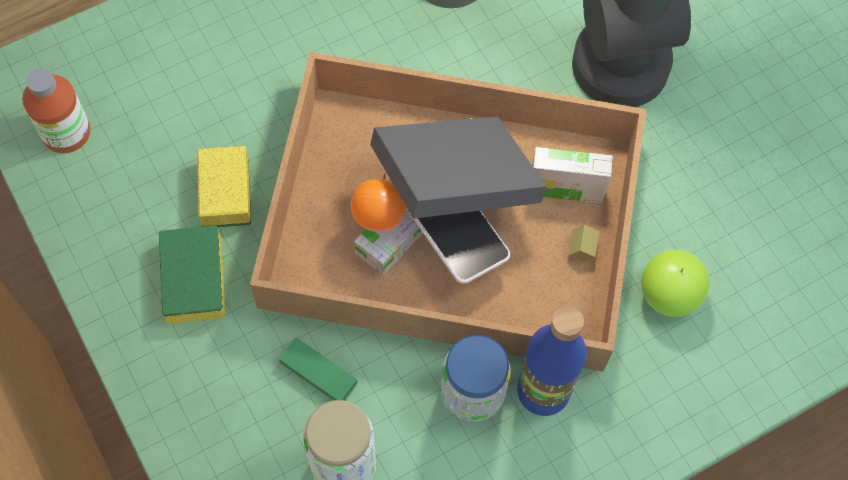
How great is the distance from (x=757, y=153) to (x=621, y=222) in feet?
0.707

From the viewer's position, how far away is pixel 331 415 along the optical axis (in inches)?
50.56

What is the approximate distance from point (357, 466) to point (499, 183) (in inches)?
13.88

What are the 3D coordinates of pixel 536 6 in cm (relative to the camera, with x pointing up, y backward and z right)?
(29.7, -165.5, 14.3)

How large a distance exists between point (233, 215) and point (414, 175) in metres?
0.232

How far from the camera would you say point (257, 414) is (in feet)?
4.725

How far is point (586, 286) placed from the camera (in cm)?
150.3

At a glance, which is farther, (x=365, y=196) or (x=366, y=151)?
(x=366, y=151)

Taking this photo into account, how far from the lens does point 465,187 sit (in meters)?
1.413

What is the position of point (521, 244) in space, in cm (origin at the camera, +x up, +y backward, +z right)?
(-0.5, -152.2, 11.4)

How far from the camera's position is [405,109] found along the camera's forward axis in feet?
5.218

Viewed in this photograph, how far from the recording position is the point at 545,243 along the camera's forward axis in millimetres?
1523

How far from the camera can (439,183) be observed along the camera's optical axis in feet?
4.622

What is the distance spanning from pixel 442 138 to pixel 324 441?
0.388 meters

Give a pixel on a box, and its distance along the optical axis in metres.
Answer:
(573, 174), 1.483 metres

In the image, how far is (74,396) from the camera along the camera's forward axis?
2.391m

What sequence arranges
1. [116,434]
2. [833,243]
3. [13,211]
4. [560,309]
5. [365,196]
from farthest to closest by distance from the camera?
[13,211] → [116,434] → [833,243] → [365,196] → [560,309]

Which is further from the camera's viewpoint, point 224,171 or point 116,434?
point 116,434
